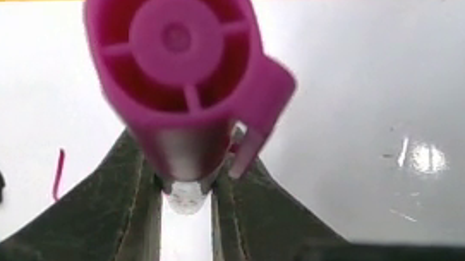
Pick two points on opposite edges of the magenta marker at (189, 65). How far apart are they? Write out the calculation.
Actual span ≈ 1.4 cm
Endpoints: (112, 106), (257, 29)
Span in pixels = √((257 − 112)² + (106 − 29)²) = 164 px
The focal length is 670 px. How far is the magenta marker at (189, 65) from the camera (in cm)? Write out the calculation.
Distance = focal length × actual span ÷ span in pixels = 670 × 1.4 ÷ 164 = 5.7 cm
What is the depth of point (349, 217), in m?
0.19
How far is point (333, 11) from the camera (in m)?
0.18
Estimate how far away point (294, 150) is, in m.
0.20
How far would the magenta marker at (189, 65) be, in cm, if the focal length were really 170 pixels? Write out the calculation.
Distance = focal length × actual span ÷ span in pixels = 170 × 1.4 ÷ 164 = 1.5 cm
